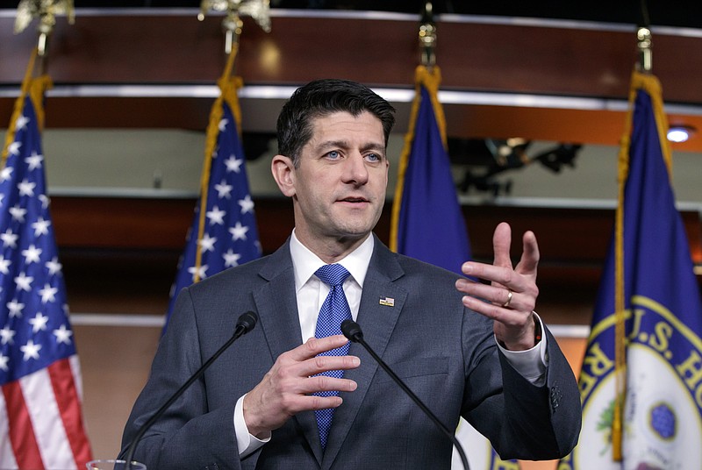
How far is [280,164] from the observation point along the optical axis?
1.95 m

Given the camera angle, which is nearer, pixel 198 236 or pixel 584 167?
pixel 198 236

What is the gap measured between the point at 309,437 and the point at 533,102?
6.58ft

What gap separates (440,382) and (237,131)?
1916 millimetres

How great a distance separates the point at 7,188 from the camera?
3281 millimetres

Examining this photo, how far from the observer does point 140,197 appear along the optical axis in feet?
15.2

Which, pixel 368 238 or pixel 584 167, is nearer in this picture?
pixel 368 238

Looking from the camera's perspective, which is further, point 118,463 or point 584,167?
point 584,167

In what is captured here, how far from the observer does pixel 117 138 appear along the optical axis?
5.24 metres

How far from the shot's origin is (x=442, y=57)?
3.36 metres

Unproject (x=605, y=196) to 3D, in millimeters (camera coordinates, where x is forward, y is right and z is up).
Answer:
(5480, 1671, 251)

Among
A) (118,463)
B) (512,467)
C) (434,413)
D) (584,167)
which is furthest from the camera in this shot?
(584,167)

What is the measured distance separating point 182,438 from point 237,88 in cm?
184

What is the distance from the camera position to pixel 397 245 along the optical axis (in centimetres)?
315

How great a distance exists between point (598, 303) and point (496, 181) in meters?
2.10

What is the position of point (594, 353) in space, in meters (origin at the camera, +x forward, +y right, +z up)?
(3.08, 0.90, -0.44)

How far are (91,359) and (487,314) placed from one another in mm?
3642

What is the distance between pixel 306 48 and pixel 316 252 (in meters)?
1.63

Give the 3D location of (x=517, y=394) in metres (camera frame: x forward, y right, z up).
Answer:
(1.51, 0.30, -0.29)

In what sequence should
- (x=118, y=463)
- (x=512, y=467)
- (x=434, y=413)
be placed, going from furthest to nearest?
(x=512, y=467)
(x=434, y=413)
(x=118, y=463)

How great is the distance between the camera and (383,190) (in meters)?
1.79

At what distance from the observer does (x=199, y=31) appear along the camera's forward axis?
3340 millimetres

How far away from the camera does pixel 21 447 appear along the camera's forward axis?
314cm
